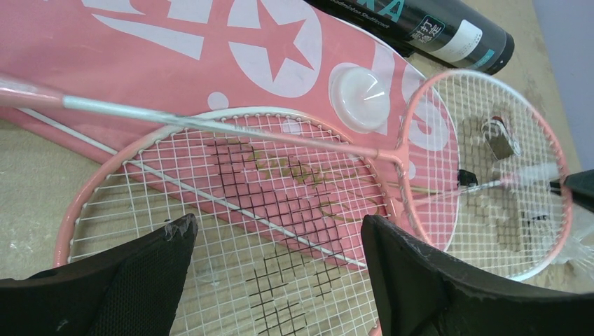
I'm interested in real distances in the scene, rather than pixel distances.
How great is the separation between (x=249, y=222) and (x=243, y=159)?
0.145 feet

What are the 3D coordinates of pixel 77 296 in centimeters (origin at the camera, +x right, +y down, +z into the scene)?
(-5.2, 2.9, 6.8)

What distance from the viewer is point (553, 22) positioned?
2.320ft

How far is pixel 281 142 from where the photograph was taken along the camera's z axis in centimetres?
23.7

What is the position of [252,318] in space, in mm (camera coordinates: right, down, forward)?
(-34, 102, 207)

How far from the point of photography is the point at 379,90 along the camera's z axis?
11.85 inches

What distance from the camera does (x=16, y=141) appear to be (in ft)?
0.53

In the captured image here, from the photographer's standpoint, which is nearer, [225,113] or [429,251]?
[429,251]

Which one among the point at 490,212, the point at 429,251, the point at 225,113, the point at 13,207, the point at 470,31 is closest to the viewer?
the point at 429,251

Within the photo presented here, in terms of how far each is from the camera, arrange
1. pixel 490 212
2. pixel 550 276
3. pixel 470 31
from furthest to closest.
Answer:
pixel 550 276 → pixel 490 212 → pixel 470 31

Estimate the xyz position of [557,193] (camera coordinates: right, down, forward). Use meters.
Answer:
(0.295, 0.026, 0.344)

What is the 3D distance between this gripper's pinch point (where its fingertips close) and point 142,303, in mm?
70

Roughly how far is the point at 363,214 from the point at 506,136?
11.61 inches

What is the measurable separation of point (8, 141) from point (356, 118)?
242mm

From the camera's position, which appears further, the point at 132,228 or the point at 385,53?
the point at 385,53

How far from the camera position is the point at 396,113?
31.9 cm

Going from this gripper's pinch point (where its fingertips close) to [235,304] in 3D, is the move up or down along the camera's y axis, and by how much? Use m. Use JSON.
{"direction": "down", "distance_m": 0.065}

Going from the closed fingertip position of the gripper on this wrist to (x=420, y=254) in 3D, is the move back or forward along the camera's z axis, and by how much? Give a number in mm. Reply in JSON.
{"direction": "back", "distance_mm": 49}

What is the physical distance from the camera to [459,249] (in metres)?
0.34

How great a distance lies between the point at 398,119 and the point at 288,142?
0.466 ft

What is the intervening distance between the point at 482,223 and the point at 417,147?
0.15m

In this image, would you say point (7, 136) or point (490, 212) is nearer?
point (7, 136)

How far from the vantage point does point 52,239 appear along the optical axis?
16.1 cm

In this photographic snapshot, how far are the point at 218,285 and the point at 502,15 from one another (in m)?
0.71

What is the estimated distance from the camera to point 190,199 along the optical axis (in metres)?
0.19

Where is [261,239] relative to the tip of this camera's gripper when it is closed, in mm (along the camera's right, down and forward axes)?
(-22, 25, 73)

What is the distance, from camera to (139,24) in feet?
0.66
